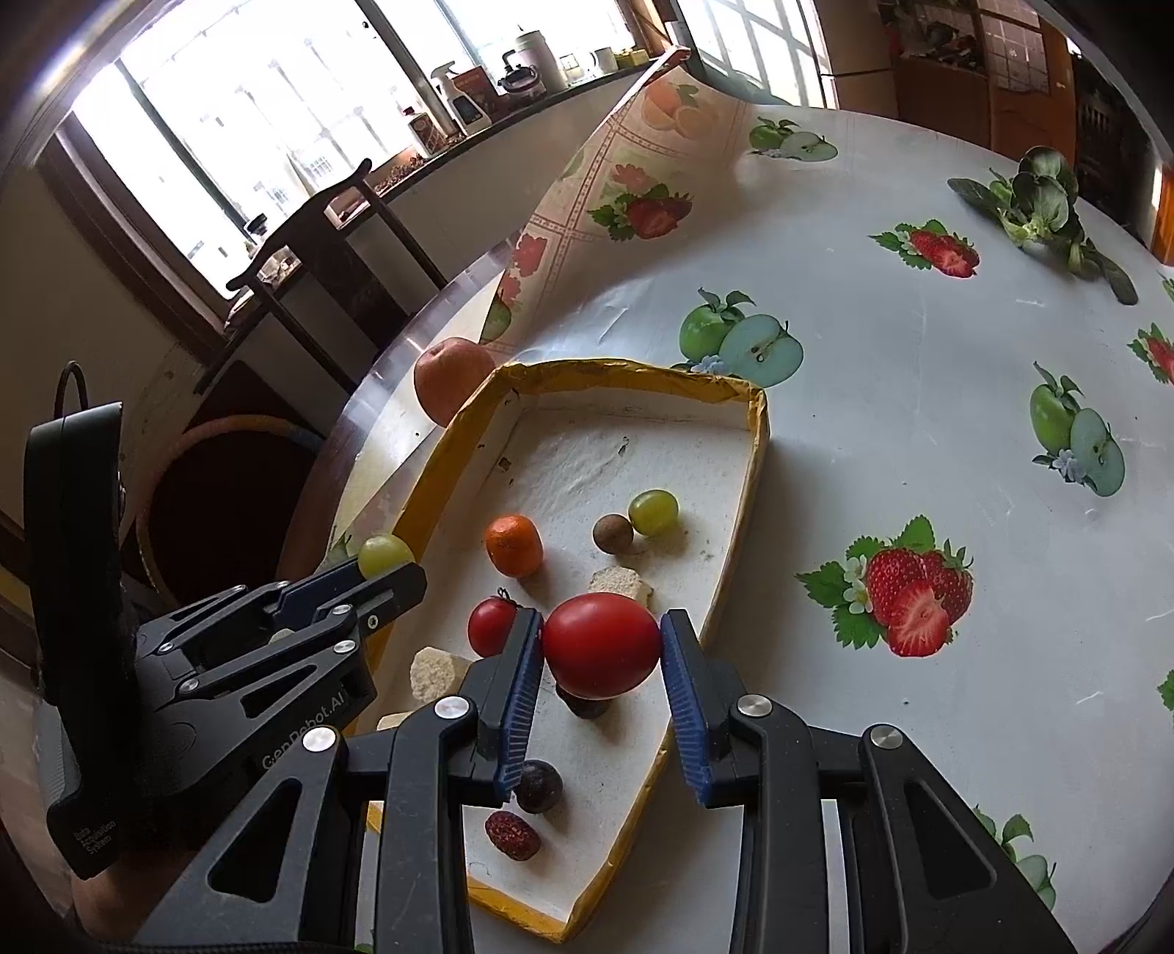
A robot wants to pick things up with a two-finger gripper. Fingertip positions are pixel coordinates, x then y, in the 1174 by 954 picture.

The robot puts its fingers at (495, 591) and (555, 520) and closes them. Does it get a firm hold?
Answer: Yes

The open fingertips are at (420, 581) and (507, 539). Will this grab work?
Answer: No

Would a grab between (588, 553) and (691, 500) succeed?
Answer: Yes

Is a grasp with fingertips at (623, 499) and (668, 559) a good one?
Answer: Yes

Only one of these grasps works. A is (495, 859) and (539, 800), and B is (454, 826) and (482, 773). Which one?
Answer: A

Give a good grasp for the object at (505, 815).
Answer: [[501, 862], [537, 802]]

